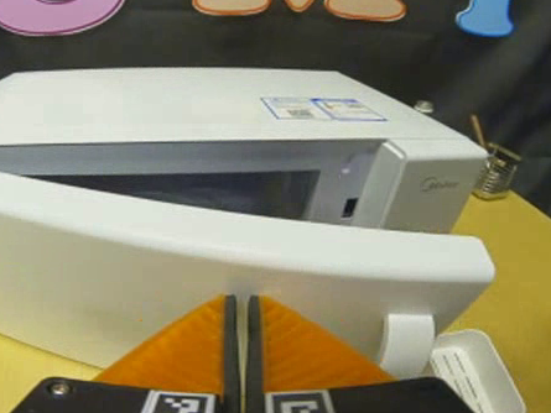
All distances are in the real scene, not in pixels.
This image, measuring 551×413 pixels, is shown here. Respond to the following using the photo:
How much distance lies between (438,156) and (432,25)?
53.8cm

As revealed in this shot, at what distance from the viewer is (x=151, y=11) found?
526 mm

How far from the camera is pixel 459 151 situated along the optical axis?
10.26 inches

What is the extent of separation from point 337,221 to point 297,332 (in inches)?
7.93

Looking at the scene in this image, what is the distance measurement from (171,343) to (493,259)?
1.734 feet

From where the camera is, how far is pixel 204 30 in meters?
0.565

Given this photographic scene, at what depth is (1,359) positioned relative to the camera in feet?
0.918

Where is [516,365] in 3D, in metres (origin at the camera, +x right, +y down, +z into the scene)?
(0.263, 0.205, 0.338)

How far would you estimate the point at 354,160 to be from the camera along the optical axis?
10.86 inches

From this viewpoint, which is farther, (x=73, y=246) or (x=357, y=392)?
(x=73, y=246)

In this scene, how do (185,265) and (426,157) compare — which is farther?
(426,157)

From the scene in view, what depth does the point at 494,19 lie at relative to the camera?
63.1 centimetres

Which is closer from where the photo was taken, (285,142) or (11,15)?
(285,142)

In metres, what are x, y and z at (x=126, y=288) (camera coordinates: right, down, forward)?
(-0.064, 0.043, 0.163)

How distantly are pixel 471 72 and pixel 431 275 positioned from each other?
748 mm

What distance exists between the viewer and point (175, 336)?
0.374 feet

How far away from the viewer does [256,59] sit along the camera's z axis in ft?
2.026
